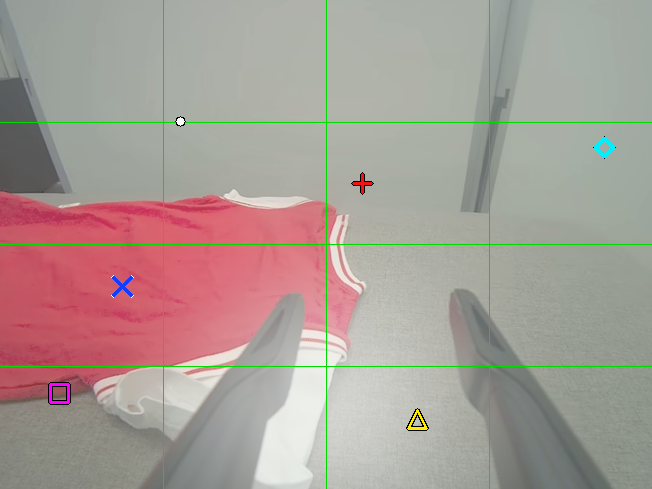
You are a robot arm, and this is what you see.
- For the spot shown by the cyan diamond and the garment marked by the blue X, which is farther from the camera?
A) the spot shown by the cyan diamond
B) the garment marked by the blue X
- A
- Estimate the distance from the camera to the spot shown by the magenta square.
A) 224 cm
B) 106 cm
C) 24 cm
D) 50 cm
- C
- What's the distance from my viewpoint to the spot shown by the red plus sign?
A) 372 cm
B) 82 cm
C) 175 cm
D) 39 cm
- B
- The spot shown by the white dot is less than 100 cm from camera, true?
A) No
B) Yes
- B
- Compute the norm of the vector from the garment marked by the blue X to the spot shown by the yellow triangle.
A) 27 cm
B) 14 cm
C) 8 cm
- A
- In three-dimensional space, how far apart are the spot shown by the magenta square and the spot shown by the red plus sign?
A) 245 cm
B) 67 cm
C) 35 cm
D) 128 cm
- B
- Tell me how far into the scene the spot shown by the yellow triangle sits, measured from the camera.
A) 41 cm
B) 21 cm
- B
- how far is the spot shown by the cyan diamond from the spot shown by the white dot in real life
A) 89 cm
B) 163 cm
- A
